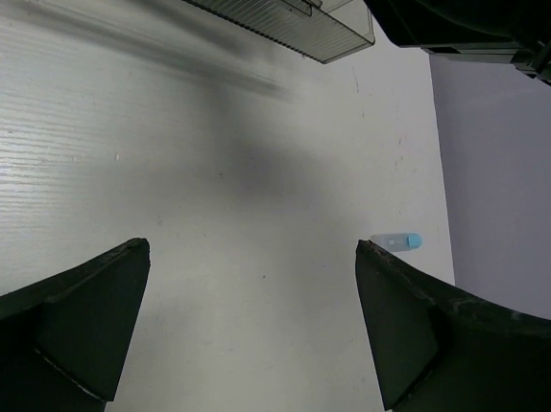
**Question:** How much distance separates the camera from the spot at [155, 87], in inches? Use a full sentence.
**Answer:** The camera sees the spot at [155, 87] at a depth of 10.9 inches.

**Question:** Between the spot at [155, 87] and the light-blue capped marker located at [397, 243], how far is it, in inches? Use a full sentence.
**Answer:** Between the light-blue capped marker located at [397, 243] and the spot at [155, 87], the distance is 14.6 inches.

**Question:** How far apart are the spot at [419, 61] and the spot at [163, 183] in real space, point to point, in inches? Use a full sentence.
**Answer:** The spot at [419, 61] and the spot at [163, 183] are 22.4 inches apart.

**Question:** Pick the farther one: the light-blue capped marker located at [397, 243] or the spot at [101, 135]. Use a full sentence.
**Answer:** Between the light-blue capped marker located at [397, 243] and the spot at [101, 135], the more distant from the lens is the light-blue capped marker located at [397, 243].

